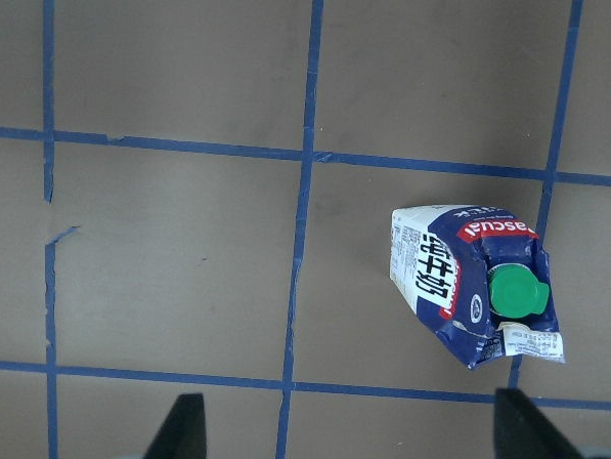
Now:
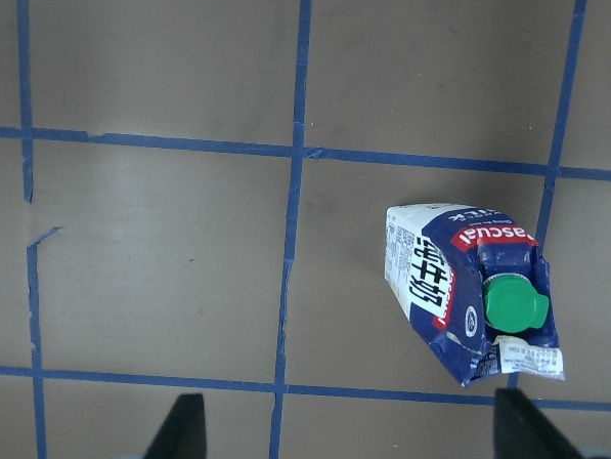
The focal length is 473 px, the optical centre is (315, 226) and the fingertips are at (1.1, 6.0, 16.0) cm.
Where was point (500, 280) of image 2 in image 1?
[503, 269]
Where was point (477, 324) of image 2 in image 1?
[482, 310]
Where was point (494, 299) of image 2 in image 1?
[498, 287]
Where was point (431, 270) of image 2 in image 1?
[437, 265]
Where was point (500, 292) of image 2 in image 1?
[504, 280]
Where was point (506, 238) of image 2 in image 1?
[508, 231]
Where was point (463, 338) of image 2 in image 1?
[468, 325]
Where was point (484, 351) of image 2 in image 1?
[489, 335]
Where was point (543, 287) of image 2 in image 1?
[544, 276]
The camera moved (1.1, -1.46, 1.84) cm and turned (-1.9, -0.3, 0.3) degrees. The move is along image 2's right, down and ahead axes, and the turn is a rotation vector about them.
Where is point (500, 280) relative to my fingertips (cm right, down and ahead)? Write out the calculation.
Same point in image 1: (503, 269)
Lens distortion: small
Without the rotation = (503, 269) rotated by (1.9, 0.3, -0.3) degrees = (506, 252)
Disparity in y = 252 - 280 = -28 px
Pixels from centre = 252 - 226 = 26 px
Depth = (focal length · move down - pixels from centre · move ahead) / disparity = (473 · (-1.46) - 26 · 1.84) / (-28) = (-690.58 - 47.84) / (-28) = -738.42 / (-28) = 26.4 cm
Right of the camera = (x - centre x) · depth / focal length = (500 - 315) · 26.4 / 473 = 10.3 cm
Down from the camera = (y - centre y) · depth / focal length = (280 - 226) · 26.4 / 473 = 3.0 cm
Offset = (right, down, depth) - fingertips = (10.3, 3.0, 26.4) - (1.1, 6.0, 16.0) = (9.2, -3.0, 10.4) cm
Would closing now pinch that exact spot? no
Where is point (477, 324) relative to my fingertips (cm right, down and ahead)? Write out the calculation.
Same point in image 1: (482, 310)
Lens distortion: small
Without the rotation = (482, 310) rotated by (1.9, 0.3, -0.3) degrees = (484, 293)
Disparity in y = 293 - 324 = -31 px
Pixels from centre = 293 - 226 = 67 px
Depth = (focal length · move down - pixels from centre · move ahead) / disparity = (473 · (-1.46) - 67 · 1.84) / (-31) = (-690.58 - 123.28) / (-31) = -813.86 / (-31) = 26.3 cm
Right of the camera = (x - centre x) · depth / focal length = (477 - 315) · 26.3 / 473 = 9.0 cm
Down from the camera = (y - centre y) · depth / focal length = (324 - 226) · 26.3 / 473 = 5.4 cm
Offset = (right, down, depth) - fingertips = (9.0, 5.4, 26.3) - (1.1, 6.0, 16.0) = (7.9, -0.6, 10.3) cm
Would closing now pinch that exact spot? no
